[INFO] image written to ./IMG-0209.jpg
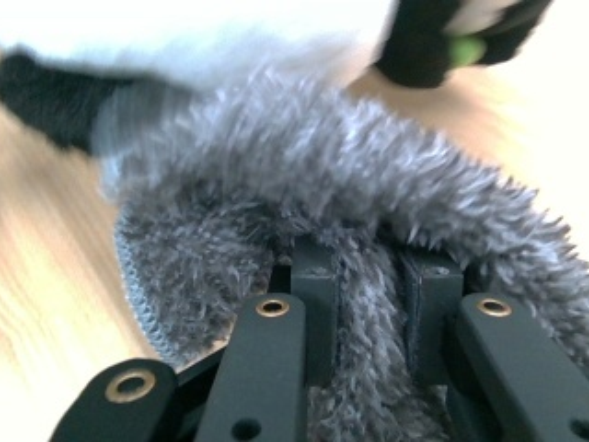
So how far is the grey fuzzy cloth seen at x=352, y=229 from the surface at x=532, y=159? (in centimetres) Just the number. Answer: 16.8
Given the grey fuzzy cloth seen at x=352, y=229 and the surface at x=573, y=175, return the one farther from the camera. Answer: surface at x=573, y=175
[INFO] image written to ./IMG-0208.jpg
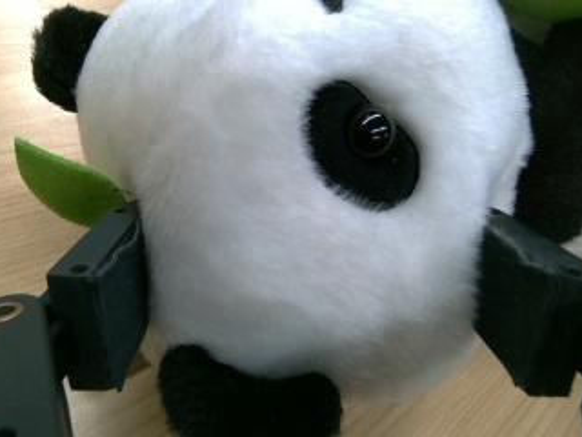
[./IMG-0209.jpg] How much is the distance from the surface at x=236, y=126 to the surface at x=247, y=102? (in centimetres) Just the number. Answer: 0.6
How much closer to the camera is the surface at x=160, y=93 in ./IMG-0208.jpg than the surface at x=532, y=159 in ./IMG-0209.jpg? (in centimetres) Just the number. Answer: 11.7
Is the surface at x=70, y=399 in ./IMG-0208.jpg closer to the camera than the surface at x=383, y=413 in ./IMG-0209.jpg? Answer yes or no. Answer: no
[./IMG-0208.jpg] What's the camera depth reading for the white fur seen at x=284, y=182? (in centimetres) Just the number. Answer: 7.8
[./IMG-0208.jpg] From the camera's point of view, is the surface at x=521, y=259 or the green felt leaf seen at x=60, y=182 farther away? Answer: green felt leaf seen at x=60, y=182
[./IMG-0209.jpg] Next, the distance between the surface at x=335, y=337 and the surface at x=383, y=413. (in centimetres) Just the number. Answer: 1.8
